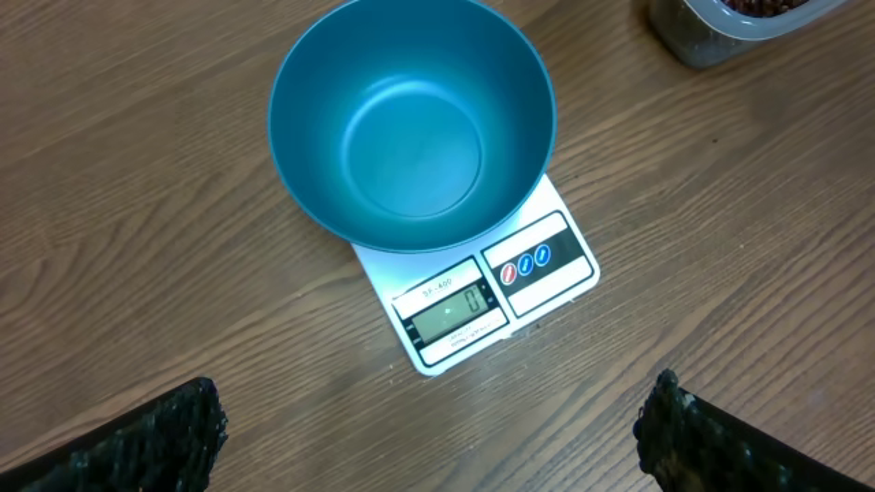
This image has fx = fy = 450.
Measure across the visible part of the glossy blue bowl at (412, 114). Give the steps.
Actual size: about 16.7 cm
Opposite edges: (268, 126), (555, 126)
Size in the image = 555 - 268 = 287 px
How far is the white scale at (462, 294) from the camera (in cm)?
32.8
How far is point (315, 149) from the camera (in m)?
0.30
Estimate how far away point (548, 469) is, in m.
0.31
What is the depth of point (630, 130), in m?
0.37
